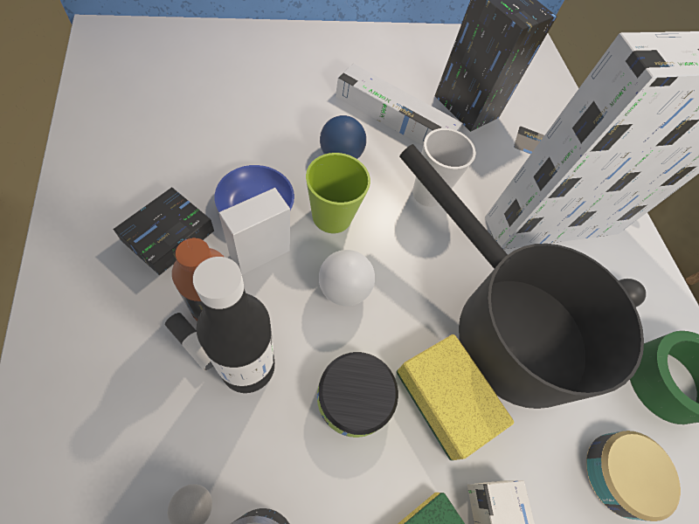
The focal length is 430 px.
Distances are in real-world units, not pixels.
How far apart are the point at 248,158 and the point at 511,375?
1.457 ft

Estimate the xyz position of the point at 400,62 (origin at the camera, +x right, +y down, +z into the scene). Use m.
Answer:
(0.090, -0.352, 0.750)

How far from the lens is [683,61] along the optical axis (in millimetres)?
355

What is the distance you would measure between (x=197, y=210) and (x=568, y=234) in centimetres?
49.8

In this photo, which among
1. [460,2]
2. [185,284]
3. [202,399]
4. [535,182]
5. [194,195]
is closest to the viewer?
[185,284]

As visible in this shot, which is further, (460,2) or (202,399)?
(460,2)

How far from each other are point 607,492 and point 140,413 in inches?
19.25

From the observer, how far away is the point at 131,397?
0.446 m

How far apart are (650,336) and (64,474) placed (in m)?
0.693

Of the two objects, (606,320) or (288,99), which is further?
(288,99)

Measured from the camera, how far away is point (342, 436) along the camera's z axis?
45.4 centimetres

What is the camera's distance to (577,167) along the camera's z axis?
1.438 ft

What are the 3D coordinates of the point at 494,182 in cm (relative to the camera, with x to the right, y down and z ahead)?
(22.0, -12.2, 64.8)

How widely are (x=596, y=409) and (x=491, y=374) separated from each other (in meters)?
0.148

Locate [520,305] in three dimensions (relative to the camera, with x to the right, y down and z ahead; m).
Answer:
(0.221, 0.056, 0.550)

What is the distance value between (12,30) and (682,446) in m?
2.284

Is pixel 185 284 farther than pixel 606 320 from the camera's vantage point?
No

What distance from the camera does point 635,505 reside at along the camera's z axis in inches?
16.78

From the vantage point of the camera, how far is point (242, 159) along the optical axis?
1.993ft

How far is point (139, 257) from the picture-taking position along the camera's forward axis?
51.7 centimetres

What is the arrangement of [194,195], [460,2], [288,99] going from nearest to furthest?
[194,195] → [288,99] → [460,2]

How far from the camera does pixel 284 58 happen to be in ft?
2.349

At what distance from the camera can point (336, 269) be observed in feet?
1.557
